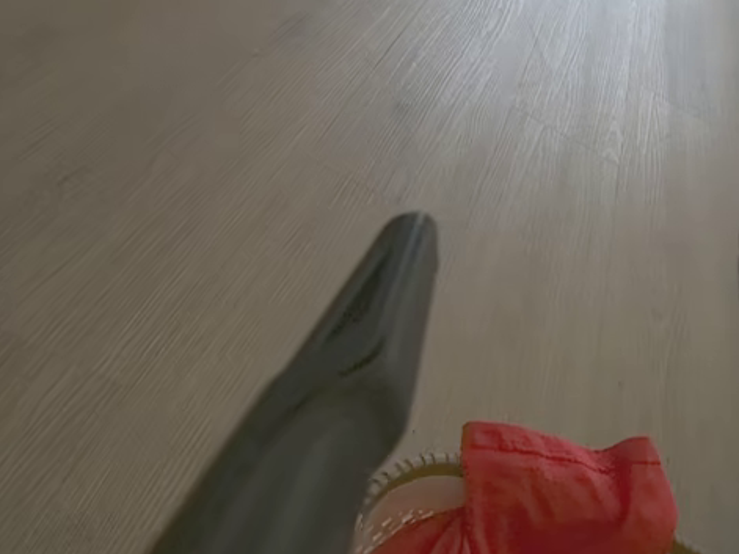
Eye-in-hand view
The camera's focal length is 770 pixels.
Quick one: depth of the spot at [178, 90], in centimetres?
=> 86.9 centimetres
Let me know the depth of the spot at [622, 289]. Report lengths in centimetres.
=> 91.2 centimetres
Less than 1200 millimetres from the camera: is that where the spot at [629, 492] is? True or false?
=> True
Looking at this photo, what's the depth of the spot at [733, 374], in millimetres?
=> 882 millimetres
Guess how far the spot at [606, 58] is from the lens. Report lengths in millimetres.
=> 1333 millimetres
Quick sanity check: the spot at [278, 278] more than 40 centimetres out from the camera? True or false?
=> True
